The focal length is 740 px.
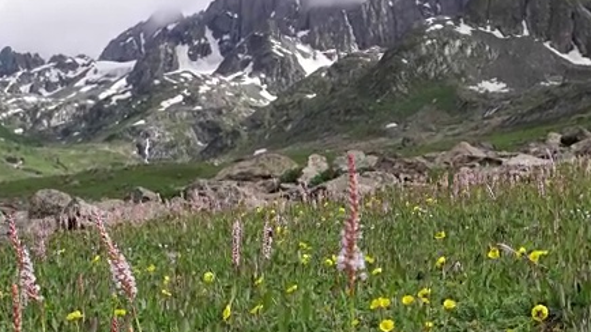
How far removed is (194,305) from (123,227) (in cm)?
853

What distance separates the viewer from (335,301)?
716 centimetres

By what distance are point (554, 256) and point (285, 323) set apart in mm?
3341

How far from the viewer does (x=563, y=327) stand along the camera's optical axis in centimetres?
598

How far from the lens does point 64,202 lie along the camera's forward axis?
3320 cm

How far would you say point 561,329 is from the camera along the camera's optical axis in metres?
5.85

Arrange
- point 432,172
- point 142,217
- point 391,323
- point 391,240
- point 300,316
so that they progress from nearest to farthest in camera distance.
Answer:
point 391,323, point 300,316, point 391,240, point 142,217, point 432,172

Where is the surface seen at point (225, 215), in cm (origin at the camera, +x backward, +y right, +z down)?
(-1521, -141, 101)

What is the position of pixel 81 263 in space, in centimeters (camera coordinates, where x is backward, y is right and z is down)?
(-1102, -310, 141)

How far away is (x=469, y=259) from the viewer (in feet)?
27.3

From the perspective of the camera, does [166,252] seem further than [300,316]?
Yes

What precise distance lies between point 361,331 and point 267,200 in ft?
48.3

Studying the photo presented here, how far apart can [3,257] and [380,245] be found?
6.60m

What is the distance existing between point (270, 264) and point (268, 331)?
3.00 m

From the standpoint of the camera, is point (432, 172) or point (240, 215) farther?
point (432, 172)

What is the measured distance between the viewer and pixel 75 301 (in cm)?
795

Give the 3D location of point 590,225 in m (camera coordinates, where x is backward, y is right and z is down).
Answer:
(-9.44, 3.83, 0.77)

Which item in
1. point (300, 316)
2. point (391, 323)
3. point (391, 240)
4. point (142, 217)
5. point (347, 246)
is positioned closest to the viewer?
point (347, 246)

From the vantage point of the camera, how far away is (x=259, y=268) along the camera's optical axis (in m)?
8.79

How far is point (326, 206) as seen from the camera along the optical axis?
15665 millimetres

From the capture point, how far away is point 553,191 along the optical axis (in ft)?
44.4

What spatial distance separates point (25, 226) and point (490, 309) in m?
17.2

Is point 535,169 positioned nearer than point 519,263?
No
